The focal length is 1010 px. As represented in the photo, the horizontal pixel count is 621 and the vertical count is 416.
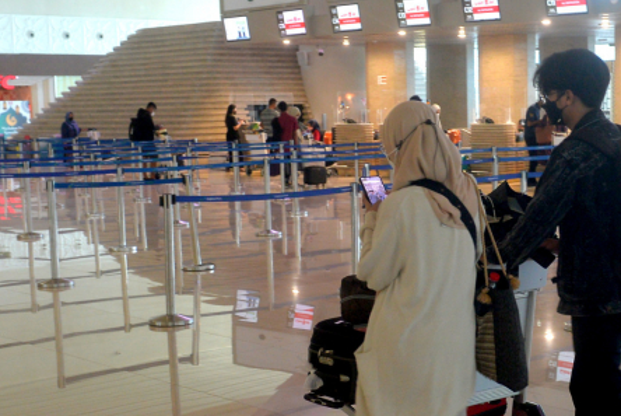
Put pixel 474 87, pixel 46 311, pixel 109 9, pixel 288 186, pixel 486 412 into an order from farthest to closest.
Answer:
pixel 109 9, pixel 474 87, pixel 288 186, pixel 46 311, pixel 486 412

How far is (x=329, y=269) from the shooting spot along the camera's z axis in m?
9.61

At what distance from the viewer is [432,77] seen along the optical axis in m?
23.9

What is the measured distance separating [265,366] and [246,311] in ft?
5.39

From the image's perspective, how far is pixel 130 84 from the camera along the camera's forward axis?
30.9 m

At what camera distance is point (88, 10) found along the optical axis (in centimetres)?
3871

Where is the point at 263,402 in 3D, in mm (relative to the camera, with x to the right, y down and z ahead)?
(-239, 995, 5186)

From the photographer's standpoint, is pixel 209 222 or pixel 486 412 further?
pixel 209 222

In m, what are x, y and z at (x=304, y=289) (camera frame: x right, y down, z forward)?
(-0.05, 0.68, 8.51)

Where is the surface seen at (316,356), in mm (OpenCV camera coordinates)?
(24, 547, 3730)

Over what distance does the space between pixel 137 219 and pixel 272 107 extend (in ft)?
35.0

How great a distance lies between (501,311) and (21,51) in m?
36.8

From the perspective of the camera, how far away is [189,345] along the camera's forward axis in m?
6.55

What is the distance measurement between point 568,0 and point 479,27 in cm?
270

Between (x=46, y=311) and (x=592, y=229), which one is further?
(x=46, y=311)

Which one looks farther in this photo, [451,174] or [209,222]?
[209,222]

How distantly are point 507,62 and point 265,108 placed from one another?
6341mm

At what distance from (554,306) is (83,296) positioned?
12.6 feet

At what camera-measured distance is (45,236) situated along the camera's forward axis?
1265 centimetres

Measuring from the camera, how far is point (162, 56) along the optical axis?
3052 centimetres

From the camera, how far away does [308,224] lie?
44.6 feet

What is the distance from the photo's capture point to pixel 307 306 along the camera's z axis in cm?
776

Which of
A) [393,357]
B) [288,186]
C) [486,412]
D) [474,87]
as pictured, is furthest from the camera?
[474,87]
